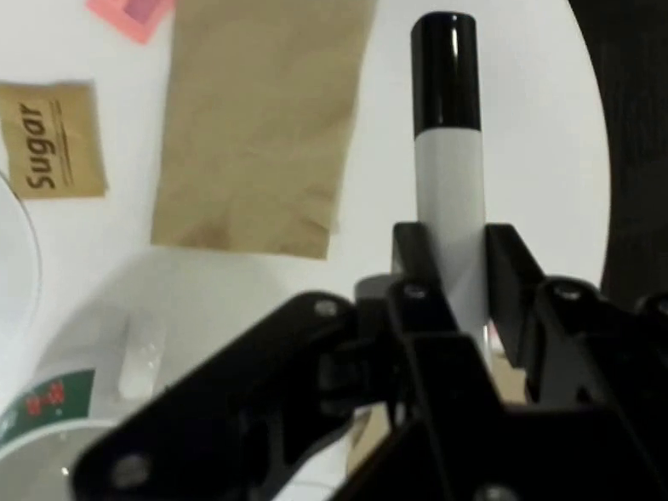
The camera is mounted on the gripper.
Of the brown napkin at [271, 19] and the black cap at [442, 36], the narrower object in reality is the black cap.
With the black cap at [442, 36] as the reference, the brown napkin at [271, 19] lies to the left in the picture.
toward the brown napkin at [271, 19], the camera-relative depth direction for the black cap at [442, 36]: farther
